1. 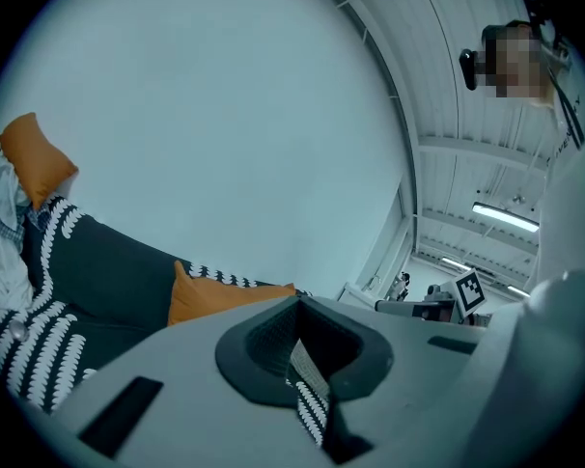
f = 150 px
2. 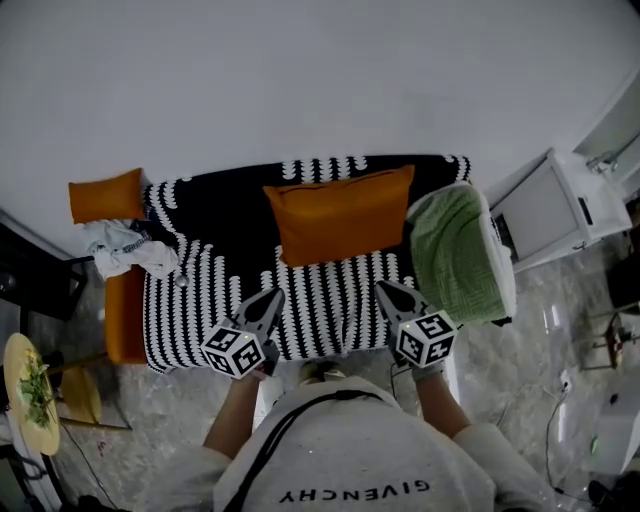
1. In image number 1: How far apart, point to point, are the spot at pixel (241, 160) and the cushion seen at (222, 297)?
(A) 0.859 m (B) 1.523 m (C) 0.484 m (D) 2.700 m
(C) 0.484 m
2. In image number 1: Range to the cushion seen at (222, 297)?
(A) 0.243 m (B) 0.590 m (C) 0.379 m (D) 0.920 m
(C) 0.379 m
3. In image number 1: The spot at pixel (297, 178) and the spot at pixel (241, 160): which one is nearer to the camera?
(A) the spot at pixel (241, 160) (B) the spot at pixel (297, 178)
(A) the spot at pixel (241, 160)
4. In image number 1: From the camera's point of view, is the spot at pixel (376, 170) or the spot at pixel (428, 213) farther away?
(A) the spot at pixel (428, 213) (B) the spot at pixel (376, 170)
(A) the spot at pixel (428, 213)
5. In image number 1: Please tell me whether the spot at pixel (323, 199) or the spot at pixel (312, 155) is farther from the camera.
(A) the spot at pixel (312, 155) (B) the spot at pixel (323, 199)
(B) the spot at pixel (323, 199)
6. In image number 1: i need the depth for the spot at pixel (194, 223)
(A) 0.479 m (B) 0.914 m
(A) 0.479 m
